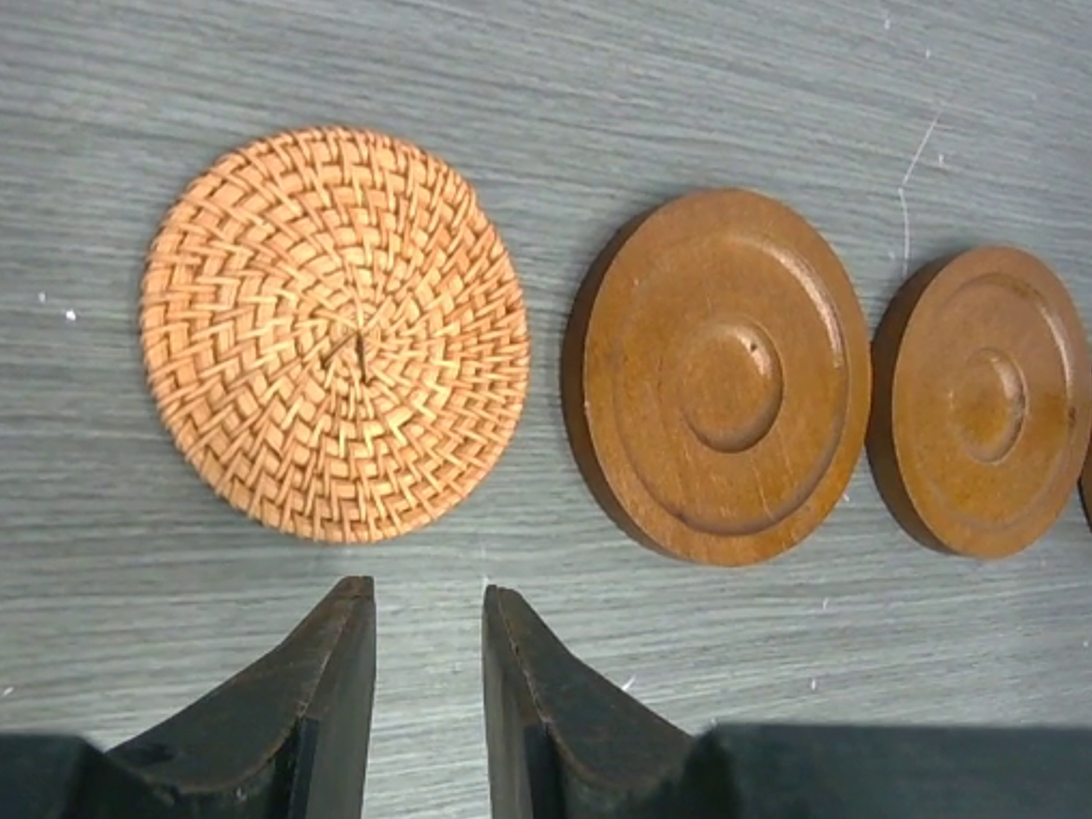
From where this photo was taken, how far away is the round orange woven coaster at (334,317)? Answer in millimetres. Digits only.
199
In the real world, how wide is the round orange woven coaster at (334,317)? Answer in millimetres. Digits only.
96
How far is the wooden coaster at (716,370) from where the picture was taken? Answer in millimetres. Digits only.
248
